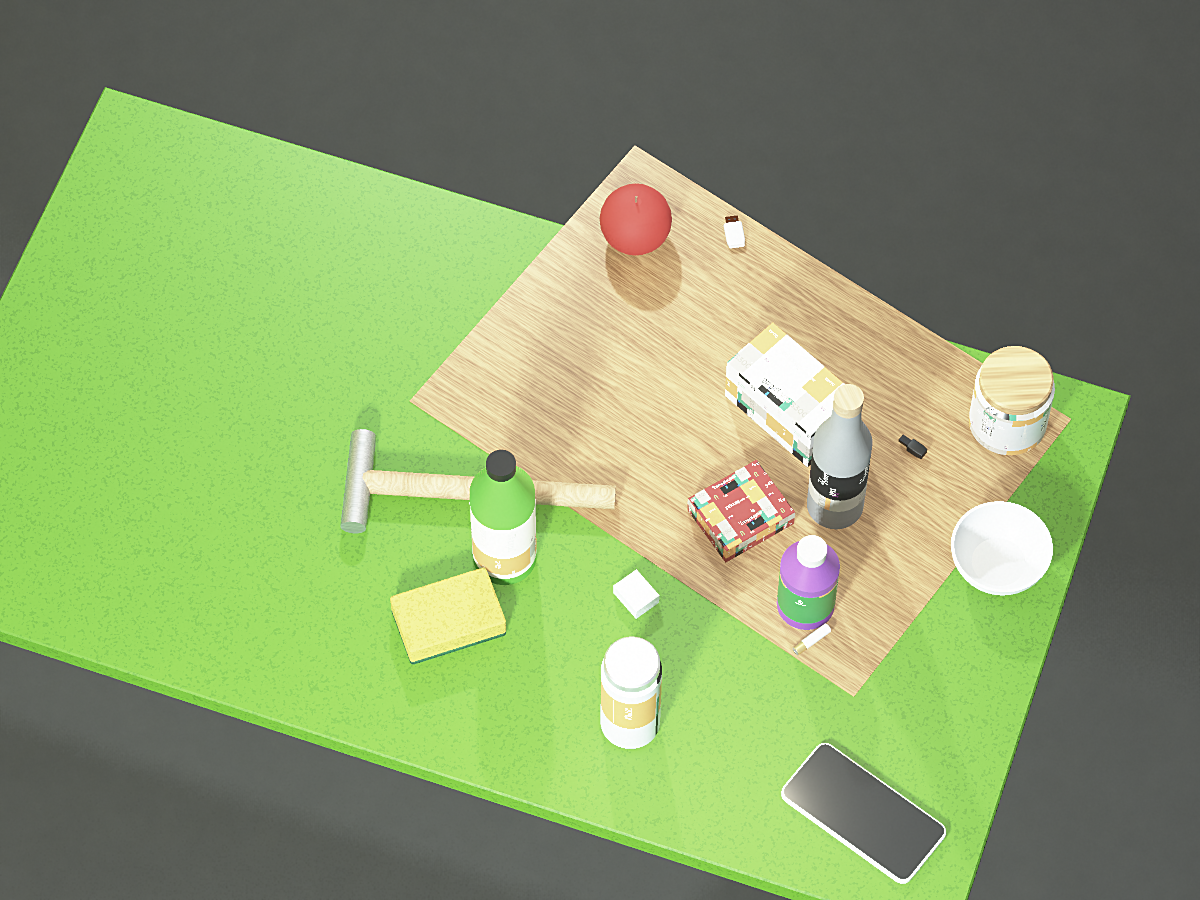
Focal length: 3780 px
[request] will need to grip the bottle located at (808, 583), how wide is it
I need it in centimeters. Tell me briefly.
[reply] The real width of the bottle located at (808, 583) is roughly 6 centimetres.
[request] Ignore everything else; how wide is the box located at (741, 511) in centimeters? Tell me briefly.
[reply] The true width of the box located at (741, 511) is 9 centimetres.
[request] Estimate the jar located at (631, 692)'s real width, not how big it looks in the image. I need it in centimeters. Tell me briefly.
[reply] A gripper closing on the jar located at (631, 692) needs an opening of about 6 centimetres.
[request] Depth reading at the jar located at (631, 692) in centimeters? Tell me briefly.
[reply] The camera is separated from the jar located at (631, 692) by 373 centimetres.
